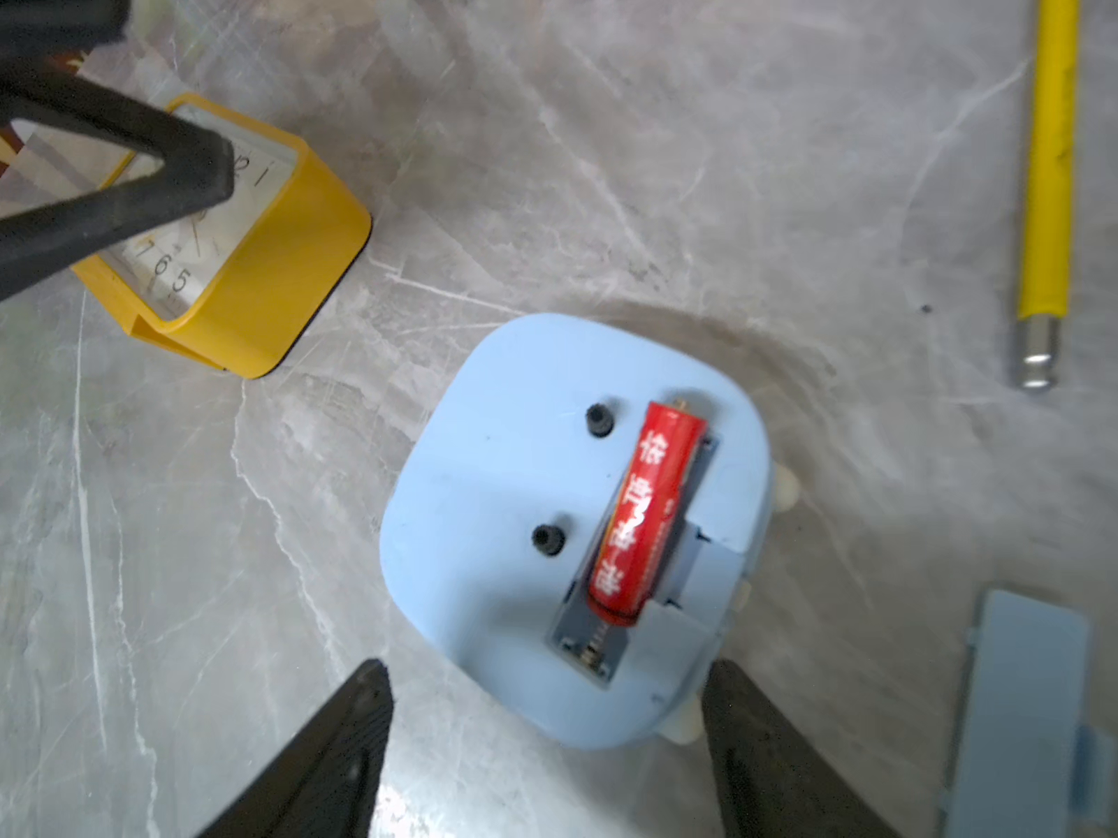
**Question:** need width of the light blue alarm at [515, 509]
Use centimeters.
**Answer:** about 8.9 cm

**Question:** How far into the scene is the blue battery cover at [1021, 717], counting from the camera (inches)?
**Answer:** about 4.1 in

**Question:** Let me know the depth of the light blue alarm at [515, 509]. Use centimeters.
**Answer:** about 11.8 cm

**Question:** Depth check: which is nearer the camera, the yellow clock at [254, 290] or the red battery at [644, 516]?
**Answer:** the red battery

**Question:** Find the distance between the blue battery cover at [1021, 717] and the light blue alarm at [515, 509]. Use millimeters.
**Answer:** about 120 mm

